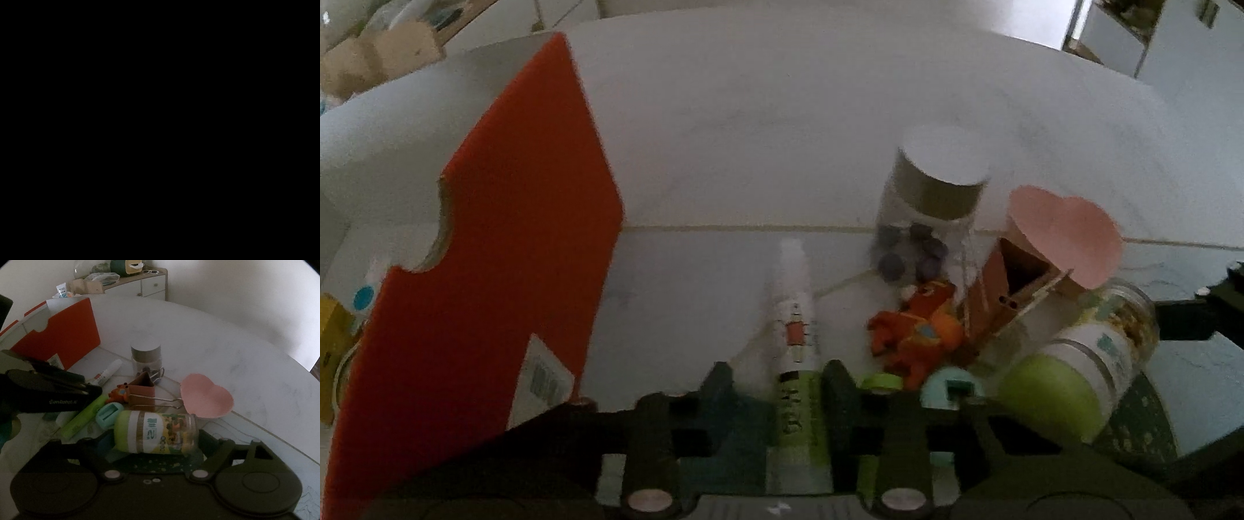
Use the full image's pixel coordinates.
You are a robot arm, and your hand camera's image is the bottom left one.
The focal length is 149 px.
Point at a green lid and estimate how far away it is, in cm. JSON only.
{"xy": [121, 432], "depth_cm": 12.7}
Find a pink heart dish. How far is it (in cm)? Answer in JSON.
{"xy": [206, 398], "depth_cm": 18.6}
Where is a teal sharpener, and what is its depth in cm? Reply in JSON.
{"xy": [109, 413], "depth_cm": 17.2}
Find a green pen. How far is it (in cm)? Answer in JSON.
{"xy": [84, 418], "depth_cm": 17.5}
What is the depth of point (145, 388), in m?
0.156
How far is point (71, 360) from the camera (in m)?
0.242
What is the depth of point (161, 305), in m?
0.409
